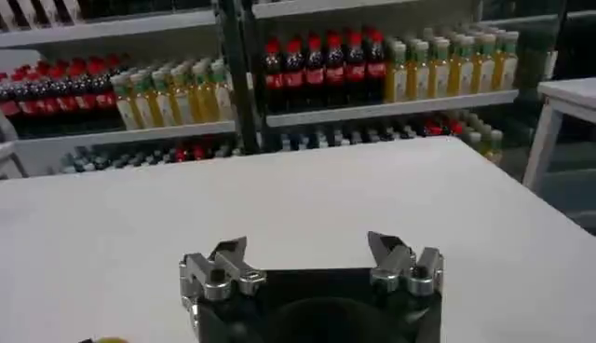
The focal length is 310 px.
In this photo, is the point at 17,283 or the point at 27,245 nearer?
the point at 17,283

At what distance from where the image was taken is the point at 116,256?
0.395 m

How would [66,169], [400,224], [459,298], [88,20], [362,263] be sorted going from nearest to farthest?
[459,298], [362,263], [400,224], [88,20], [66,169]

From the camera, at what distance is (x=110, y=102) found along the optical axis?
1107mm

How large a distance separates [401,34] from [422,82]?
339mm

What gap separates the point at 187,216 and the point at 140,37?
3.732 feet

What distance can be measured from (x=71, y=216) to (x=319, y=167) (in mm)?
423

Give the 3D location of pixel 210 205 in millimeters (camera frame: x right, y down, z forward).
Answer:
(-143, 44, 487)

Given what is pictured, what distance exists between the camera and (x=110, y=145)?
4.528ft

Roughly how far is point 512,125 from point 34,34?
5.541 ft

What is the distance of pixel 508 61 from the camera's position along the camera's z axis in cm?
102.9

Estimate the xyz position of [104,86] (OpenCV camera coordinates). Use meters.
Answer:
(-0.701, -0.324, 1.088)

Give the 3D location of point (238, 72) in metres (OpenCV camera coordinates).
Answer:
(-0.196, -0.327, 0.958)

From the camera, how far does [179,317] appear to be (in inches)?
11.91

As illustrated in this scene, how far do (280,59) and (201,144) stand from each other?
48.9 cm

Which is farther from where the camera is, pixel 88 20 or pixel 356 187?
pixel 88 20

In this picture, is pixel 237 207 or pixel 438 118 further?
pixel 438 118

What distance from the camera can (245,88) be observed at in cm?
97.9

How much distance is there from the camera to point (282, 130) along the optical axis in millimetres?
1240

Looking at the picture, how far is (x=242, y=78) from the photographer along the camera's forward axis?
96.8cm

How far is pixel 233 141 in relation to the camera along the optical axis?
4.411 feet

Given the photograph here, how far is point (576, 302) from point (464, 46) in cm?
96.8

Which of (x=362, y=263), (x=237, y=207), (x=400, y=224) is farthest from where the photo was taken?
(x=237, y=207)
